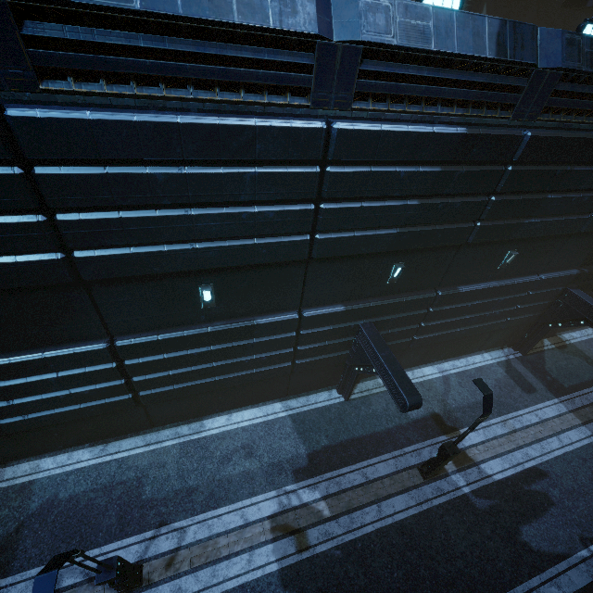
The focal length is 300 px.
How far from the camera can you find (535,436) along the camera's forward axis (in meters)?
14.3

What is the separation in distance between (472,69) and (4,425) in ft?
56.3

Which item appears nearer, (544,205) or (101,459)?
(544,205)

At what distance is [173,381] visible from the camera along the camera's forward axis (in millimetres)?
10773

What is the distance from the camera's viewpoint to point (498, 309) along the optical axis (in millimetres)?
14898

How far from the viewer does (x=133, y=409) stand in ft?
37.7

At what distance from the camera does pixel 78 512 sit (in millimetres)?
10445

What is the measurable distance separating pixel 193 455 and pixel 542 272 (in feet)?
58.9

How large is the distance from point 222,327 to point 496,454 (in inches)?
533

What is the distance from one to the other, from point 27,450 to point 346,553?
12.4m

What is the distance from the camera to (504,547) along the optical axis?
1092 centimetres

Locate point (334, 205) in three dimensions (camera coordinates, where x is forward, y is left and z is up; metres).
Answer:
(7.99, -1.04, 2.46)

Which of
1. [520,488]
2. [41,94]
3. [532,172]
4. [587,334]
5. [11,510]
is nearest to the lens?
[41,94]

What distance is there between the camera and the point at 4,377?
8.39m

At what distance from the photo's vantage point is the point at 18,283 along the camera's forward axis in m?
6.79

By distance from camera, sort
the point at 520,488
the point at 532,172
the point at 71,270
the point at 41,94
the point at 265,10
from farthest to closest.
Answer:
the point at 520,488
the point at 532,172
the point at 71,270
the point at 265,10
the point at 41,94

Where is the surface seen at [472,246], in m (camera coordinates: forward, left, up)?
(11.16, -6.61, 1.90)

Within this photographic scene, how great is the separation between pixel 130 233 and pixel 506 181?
35.6 feet

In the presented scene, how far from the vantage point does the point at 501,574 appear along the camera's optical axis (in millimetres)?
10344

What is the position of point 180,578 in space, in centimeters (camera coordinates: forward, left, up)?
(949, 372, -903)

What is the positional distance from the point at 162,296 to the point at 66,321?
254cm

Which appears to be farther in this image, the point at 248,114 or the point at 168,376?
the point at 168,376
